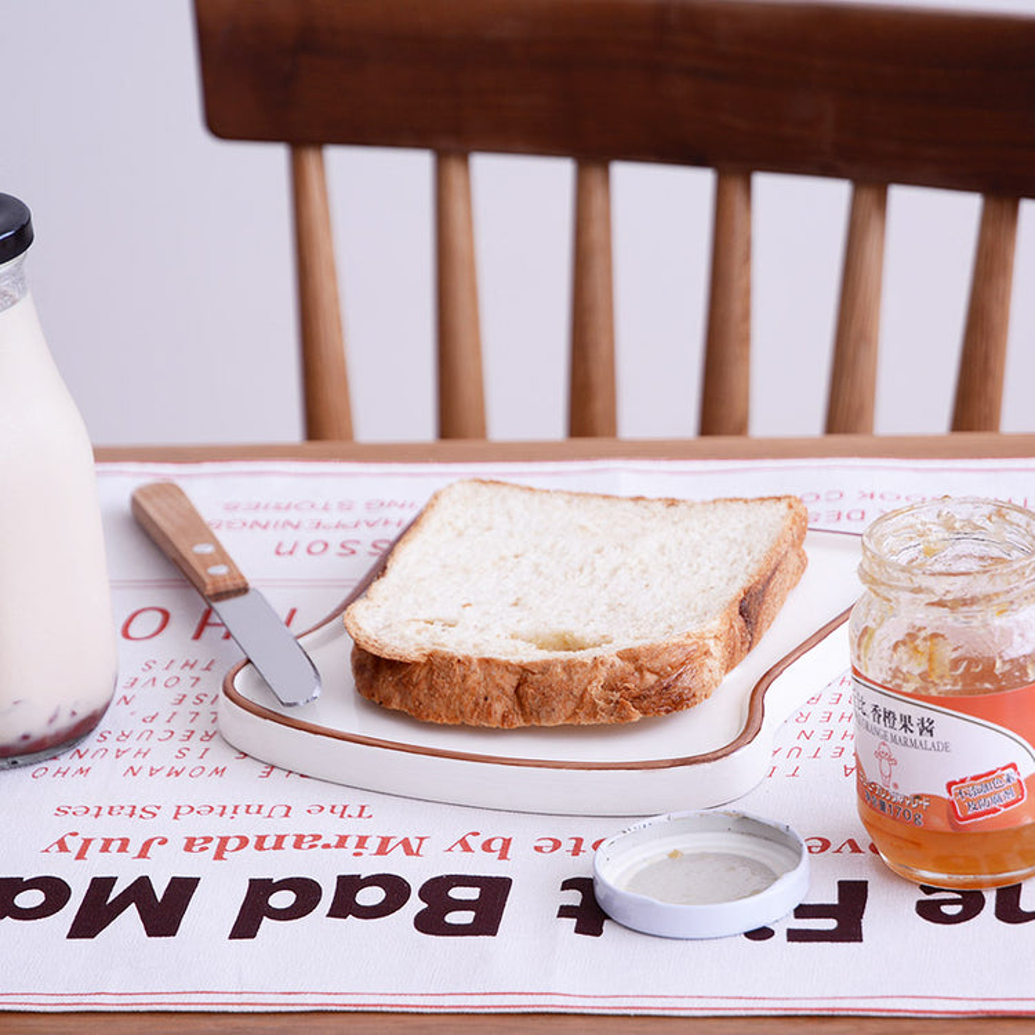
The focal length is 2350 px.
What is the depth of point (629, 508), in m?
0.749
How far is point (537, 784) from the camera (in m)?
0.605
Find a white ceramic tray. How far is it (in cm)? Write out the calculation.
Location: (562, 752)
Endpoints: (236, 747), (843, 669)
Apparent size = sqrt((843 - 236)^2 + (747 - 669)^2) = 612 px
Actual size ≈ 16.2 cm
Distance = focal length * actual size / apparent size = 2350 * 16.2 / 612 = 62.2 cm
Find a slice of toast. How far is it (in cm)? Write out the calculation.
Location: (569, 605)
Endpoints: (349, 634), (805, 563)
Apparent size = sqrt((805 - 349)^2 + (634 - 563)^2) = 461 px
Actual size ≈ 13.4 cm
Distance = focal length * actual size / apparent size = 2350 * 13.4 / 461 = 68.3 cm
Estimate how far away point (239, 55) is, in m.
0.924
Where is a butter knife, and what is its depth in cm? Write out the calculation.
Location: (225, 589)
Endpoints: (145, 485), (311, 700)
Apparent size = sqrt((311 - 145)^2 + (700 - 485)^2) = 272 px
Actual size ≈ 8.2 cm
Distance = focal length * actual size / apparent size = 2350 * 8.2 / 272 = 70.8 cm
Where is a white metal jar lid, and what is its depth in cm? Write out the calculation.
Location: (701, 875)
Endpoints: (594, 881), (806, 867)
Apparent size = sqrt((806 - 594)^2 + (881 - 867)^2) = 212 px
Actual size ≈ 5.2 cm
Distance = focal length * actual size / apparent size = 2350 * 5.2 / 212 = 57.6 cm
